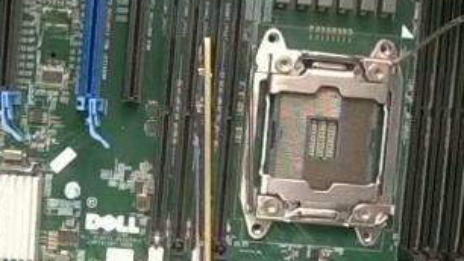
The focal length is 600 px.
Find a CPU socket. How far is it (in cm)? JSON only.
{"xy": [322, 110], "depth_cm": 29.5}
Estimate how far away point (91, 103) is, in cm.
28.2
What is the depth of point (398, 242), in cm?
30.0
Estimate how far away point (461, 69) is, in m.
0.293
